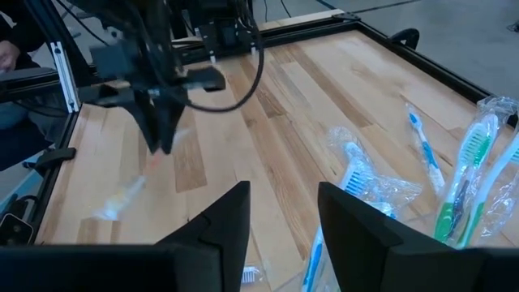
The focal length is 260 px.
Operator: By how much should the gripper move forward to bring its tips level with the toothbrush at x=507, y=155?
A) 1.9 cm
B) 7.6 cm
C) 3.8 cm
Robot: B) 7.6 cm
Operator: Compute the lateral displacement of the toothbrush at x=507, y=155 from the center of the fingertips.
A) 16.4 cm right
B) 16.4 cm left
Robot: A) 16.4 cm right
